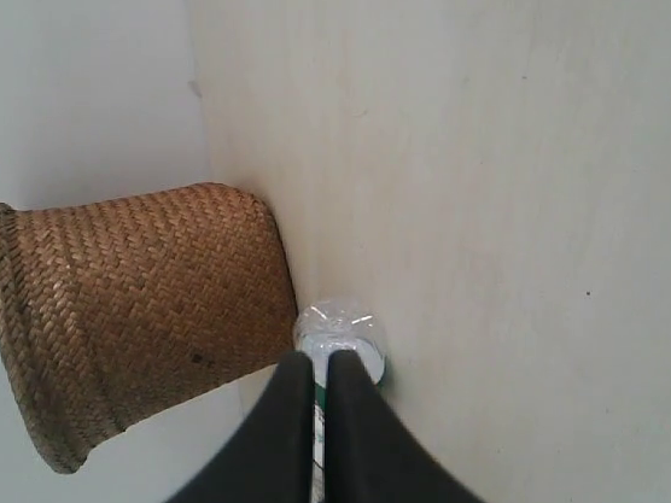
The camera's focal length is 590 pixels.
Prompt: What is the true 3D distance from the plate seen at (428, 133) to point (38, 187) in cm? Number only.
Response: No plate in view

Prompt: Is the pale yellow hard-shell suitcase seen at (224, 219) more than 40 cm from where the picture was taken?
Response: Not visible

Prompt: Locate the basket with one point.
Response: (140, 309)

